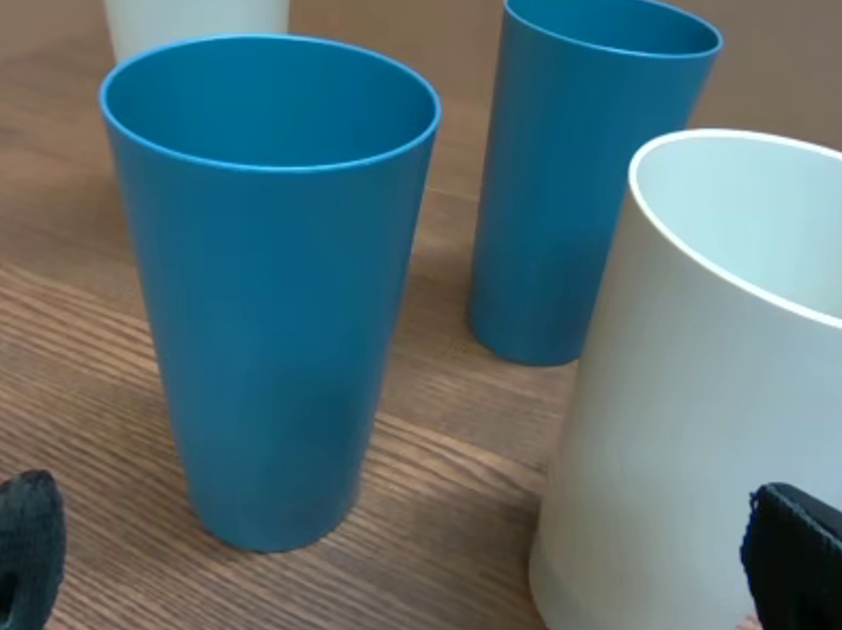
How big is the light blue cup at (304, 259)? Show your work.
Physical span ~ 16.8 cm
Edge pixels: (255, 34), (355, 493)
Span in the image = sqrt((355 - 255)**2 + (493 - 34)**2) = 470 px
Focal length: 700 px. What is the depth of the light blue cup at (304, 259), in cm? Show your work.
Distance from the camera = focal length * physical span / span in the image = 700 * 16.8 / 470 = 25.0 cm
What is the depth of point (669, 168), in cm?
19.6
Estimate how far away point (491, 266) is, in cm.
33.9
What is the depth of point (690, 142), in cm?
19.4
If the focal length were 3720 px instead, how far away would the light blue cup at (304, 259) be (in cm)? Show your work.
Distance from the camera = focal length * physical span / span in the image = 3720 * 16.8 / 470 = 133.0 cm
